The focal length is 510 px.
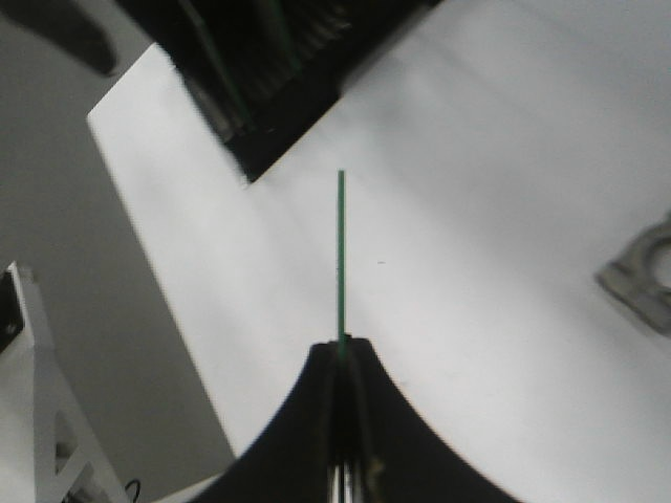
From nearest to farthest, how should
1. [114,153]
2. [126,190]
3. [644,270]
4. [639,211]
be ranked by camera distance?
[644,270], [639,211], [126,190], [114,153]

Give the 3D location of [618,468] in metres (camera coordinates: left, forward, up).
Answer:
(-0.122, 0.221, -0.098)

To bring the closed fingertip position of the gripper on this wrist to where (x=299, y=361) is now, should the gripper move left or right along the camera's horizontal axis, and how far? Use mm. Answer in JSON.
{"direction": "left", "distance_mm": 23}

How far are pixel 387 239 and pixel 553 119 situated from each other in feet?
0.381

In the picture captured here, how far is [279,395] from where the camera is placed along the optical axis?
0.315 m

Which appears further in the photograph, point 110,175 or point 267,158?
point 110,175

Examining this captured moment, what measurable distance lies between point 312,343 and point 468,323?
0.096 meters

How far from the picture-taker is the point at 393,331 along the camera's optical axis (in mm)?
295

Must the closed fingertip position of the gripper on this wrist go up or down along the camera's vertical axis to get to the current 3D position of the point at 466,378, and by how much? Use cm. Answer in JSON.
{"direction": "down", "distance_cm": 3.9}

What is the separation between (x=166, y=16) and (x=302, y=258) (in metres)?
0.253

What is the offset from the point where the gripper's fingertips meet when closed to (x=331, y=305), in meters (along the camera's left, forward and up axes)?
(0.003, 0.205, -0.009)

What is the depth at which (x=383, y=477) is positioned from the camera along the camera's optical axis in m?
0.066

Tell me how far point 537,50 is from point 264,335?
0.246m

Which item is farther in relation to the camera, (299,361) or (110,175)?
(110,175)

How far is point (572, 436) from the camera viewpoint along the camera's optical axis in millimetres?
234

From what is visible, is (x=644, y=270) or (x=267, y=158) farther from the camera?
(x=267, y=158)

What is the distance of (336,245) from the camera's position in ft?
1.103

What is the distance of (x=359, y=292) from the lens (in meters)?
0.315

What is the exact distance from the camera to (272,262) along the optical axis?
0.358 metres

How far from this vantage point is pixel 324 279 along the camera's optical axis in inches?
13.04

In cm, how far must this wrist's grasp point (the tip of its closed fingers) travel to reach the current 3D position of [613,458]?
17.1

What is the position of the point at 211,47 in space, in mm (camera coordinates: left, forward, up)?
(76, 326, 120)

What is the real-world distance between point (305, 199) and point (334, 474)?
287 millimetres

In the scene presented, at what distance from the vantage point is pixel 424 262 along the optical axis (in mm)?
301

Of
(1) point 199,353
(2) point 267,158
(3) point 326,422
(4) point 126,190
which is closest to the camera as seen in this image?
(3) point 326,422

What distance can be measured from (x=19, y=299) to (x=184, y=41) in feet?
0.927

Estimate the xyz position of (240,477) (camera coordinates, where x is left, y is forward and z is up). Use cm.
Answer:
(1.2, 6.7, -3.1)
